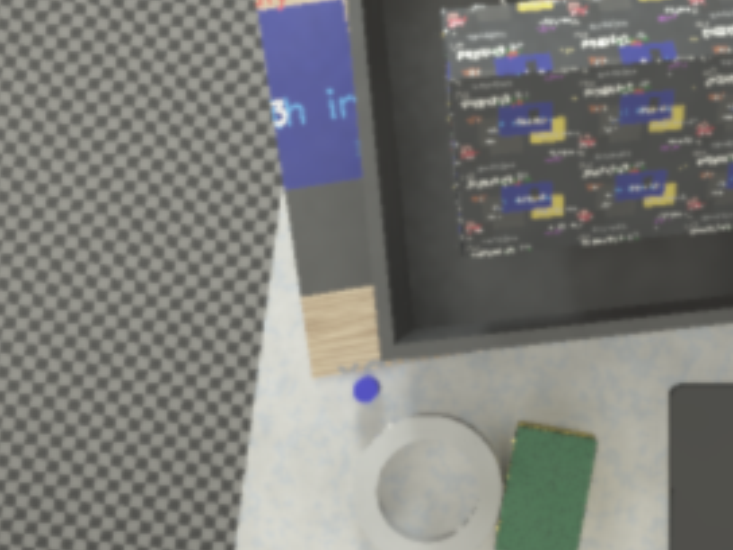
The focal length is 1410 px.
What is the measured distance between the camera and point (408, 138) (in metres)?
1.09

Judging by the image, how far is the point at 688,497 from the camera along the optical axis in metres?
1.07

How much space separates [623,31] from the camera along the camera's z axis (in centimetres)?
81.1

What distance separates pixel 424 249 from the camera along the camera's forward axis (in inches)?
42.94

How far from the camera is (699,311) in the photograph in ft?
2.98

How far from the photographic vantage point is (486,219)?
905 mm

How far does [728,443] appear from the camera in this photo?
1065 mm

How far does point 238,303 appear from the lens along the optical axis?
6.700ft
